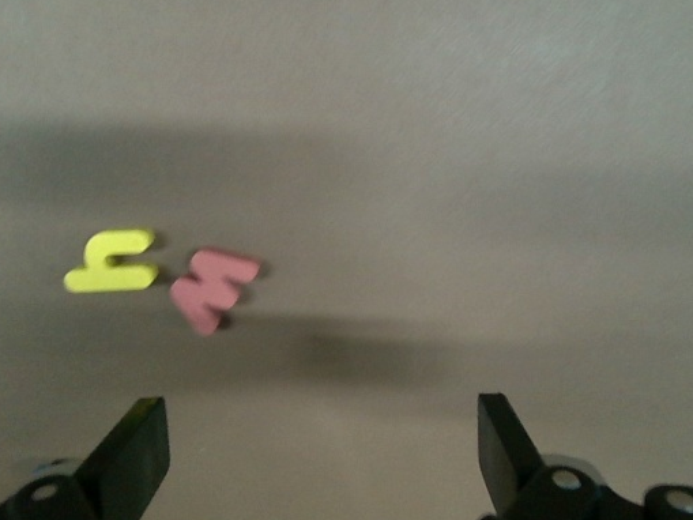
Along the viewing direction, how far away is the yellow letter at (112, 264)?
20.5 centimetres
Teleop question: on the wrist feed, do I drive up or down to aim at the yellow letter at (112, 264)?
up
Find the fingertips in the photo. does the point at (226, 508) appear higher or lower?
lower
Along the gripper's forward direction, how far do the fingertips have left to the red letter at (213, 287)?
4.5 centimetres
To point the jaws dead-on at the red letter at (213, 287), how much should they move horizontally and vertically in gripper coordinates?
4.5 centimetres left and 2.4 centimetres up
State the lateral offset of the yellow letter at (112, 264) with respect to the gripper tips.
8.5 centimetres left
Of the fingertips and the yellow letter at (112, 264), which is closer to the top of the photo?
the yellow letter at (112, 264)
